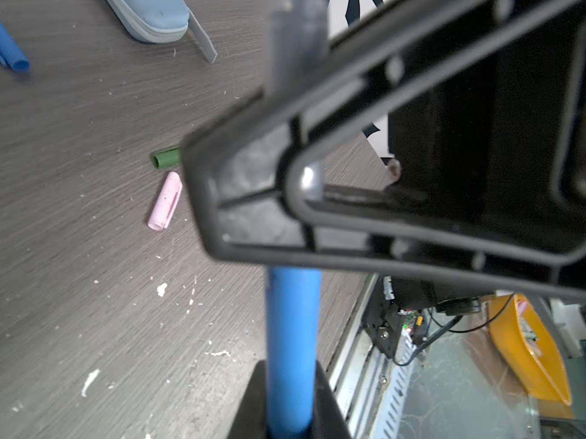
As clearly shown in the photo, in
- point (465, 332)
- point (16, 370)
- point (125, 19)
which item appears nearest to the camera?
point (16, 370)

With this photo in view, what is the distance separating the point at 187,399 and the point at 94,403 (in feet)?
0.217

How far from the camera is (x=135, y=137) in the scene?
272mm

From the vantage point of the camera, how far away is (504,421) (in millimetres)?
567

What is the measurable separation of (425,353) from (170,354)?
41.5 centimetres

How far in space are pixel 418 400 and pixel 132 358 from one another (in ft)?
1.307

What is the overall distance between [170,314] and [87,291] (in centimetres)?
6.5

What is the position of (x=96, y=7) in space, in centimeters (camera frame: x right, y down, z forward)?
(-21.2, -21.3, 29.1)

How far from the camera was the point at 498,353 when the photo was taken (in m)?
0.659

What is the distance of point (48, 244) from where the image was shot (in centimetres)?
20.1

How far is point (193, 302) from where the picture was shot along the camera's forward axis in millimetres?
256

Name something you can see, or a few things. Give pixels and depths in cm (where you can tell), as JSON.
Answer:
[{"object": "blue pen", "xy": [293, 346]}, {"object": "case", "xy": [143, 9], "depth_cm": 28.7}, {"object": "green cap", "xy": [165, 157], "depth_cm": 27.7}]

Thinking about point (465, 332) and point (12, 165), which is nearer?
point (12, 165)

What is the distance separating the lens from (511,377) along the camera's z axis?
2.166ft

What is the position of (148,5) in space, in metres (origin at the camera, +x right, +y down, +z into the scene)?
(-0.155, -0.214, 0.291)

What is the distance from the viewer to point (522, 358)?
0.635 m

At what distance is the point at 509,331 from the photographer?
2.083 ft

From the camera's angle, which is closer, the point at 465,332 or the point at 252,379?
the point at 252,379
